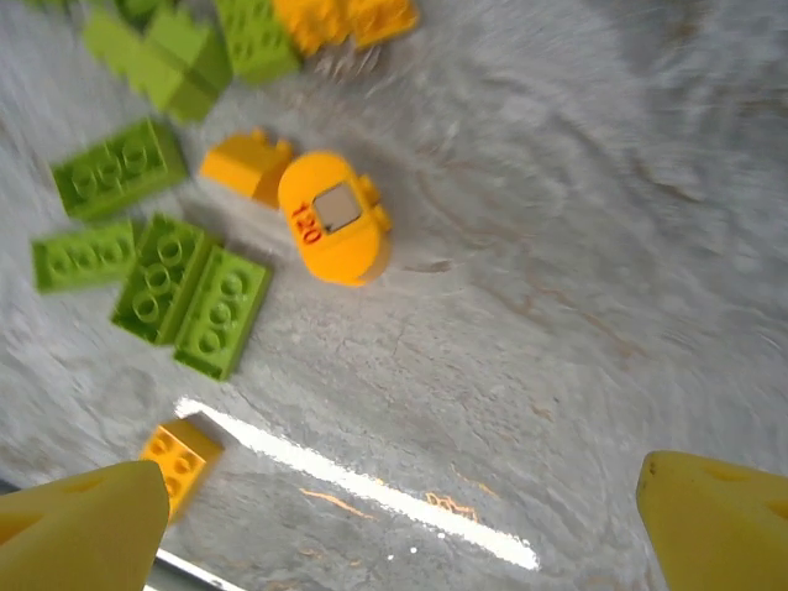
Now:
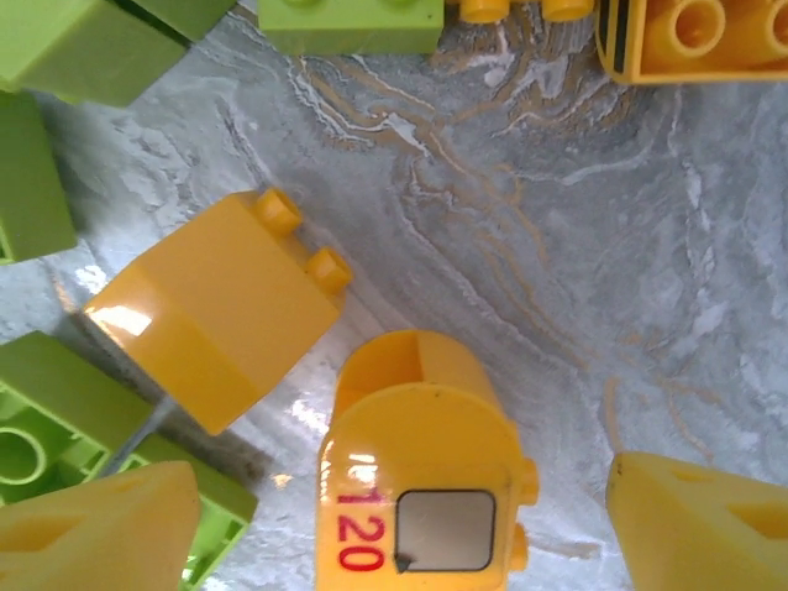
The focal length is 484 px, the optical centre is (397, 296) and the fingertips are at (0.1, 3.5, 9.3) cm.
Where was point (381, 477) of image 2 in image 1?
[303, 197]
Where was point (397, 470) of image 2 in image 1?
[308, 190]
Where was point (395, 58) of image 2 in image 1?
[290, 77]
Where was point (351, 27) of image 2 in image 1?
[263, 63]
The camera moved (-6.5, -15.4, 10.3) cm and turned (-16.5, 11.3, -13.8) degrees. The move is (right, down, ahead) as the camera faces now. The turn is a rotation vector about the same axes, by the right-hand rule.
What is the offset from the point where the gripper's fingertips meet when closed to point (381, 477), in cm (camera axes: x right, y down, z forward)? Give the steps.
In image 1: (303, 197)
Lens distortion: small
Without the rotation = (303, 197) rotated by (16.5, -11.3, 13.8) degrees = (231, -10)
Shift in y = -10 - 477 = -487 px
Pixels from centre = -10 - 296 = -306 px
Depth = (focal length × move down - pixels from centre × move ahead) / shift = (484 × (-15.4) - (-306) × 10.3) / (-487) = (-7453.6 - (-3151.8)) / (-487) = -4301.8 / (-487) = 8.8 cm
Right of the camera = (x - centre x) × depth / focal length = (381 - 397) × 8.8 / 484 = -0.3 cm
Down from the camera = (y - centre y) × depth / focal length = (477 - 296) × 8.8 / 484 = 3.3 cm
From the fingertips = (right, down, depth) - fingertips = (-0.3, 3.3, 8.8) - (0.1, 3.5, 9.3) = (-0.4, -0.2, -0.5) cm
Would the fingertips close on that exact spot? yes
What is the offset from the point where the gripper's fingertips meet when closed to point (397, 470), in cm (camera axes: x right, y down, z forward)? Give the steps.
In image 1: (308, 190)
Lens distortion: small
Without the rotation = (308, 190) rotated by (16.5, -11.3, 13.8) degrees = (239, -17)
Shift in y = -17 - 470 = -487 px
Pixels from centre = -17 - 296 = -313 px
Depth = (focal length × move down - pixels from centre × move ahead) / shift = (484 × (-15.4) - (-313) × 10.3) / (-487) = (-7453.6 - (-3223.9)) / (-487) = -4229.7 / (-487) = 8.7 cm
Right of the camera = (x - centre x) × depth / focal length = (397 - 397) × 8.7 / 484 = 0.0 cm
Down from the camera = (y - centre y) × depth / focal length = (470 - 296) × 8.7 / 484 = 3.1 cm
From the fingertips = (right, down, depth) - fingertips = (0.0, 3.1, 8.7) - (0.1, 3.5, 9.3) = (-0.1, -0.4, -0.6) cm
Would the fingertips close on that exact spot? yes
